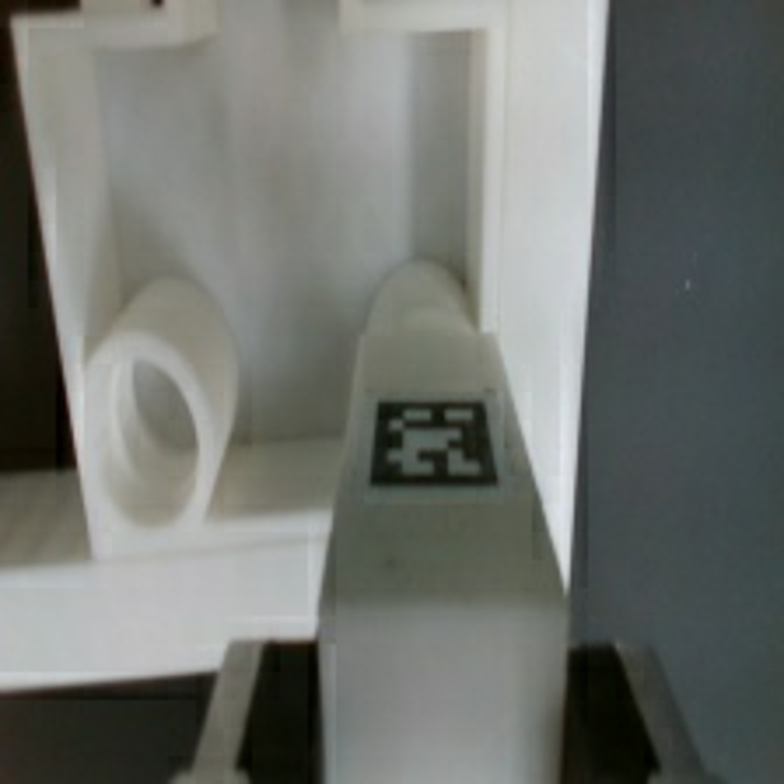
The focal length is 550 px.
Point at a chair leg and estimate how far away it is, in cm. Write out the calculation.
Location: (432, 456)
Opposite edges: (334, 523), (544, 523)
Apparent size = 544 − 334 = 210 px
Physical size ≈ 2.9 cm
Distance from the camera = focal length × physical size / apparent size = 550 × 2.9 / 210 = 7.6 cm
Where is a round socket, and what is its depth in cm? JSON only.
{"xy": [148, 414], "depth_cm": 16.2}
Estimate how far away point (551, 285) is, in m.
0.130
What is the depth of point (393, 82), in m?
0.148
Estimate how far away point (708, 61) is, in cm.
14.9
